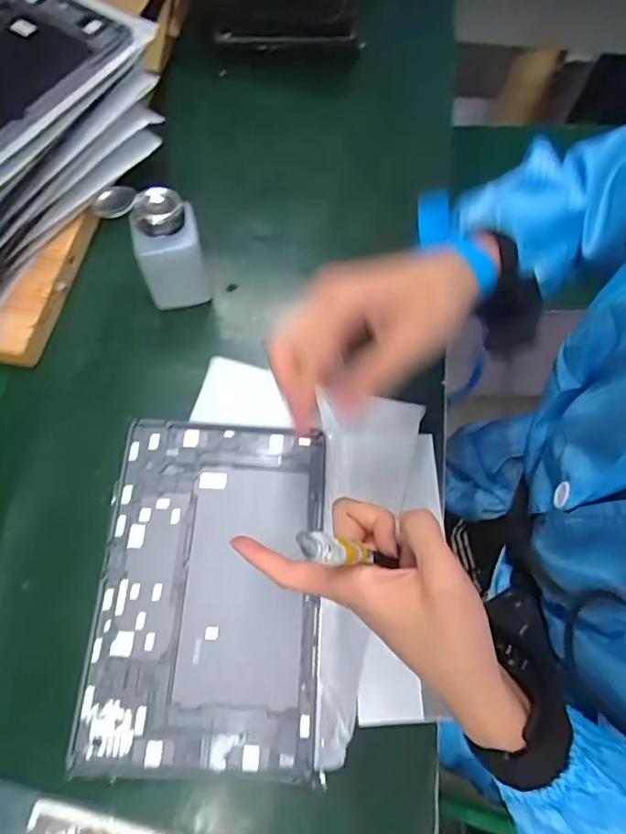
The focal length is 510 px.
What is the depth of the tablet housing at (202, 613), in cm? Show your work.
Opposite edges: (186, 423), (186, 775)
True size ≈ 27.3 cm
Apparent size = 775 − 423 = 352 px
Depth = focal length × true size / apparent size = 510 × 27.3 / 352 = 39.6 cm
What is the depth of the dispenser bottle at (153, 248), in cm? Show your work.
Opposite edges: (123, 185), (202, 304)
True size ≈ 12.2 cm
Apparent size = √((202 − 123)² + (304 − 185)²) = 143 px
Depth = focal length × true size / apparent size = 510 × 12.2 / 143 = 43.5 cm
